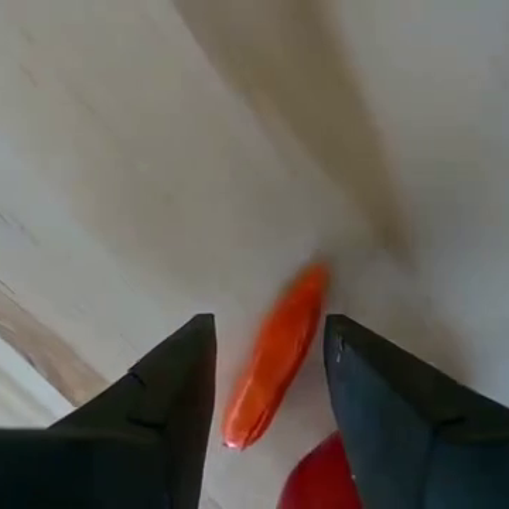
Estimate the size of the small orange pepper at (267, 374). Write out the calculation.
Physical size ≈ 5.3 cm
Edge pixels: (236, 448), (317, 261)
Size in pixels = √((317 − 236)² + (448 − 261)²) = 204 px
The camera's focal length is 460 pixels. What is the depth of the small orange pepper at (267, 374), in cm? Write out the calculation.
Distance from the camera = focal length × physical size / size in pixels = 460 × 5.3 / 204 = 12.0 cm
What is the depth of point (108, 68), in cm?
9.6
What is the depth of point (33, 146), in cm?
10.5
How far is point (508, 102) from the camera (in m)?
0.093
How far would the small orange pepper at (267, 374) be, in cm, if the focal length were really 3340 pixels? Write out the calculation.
Distance from the camera = focal length × physical size / size in pixels = 3340 × 5.3 / 204 = 86.8 cm
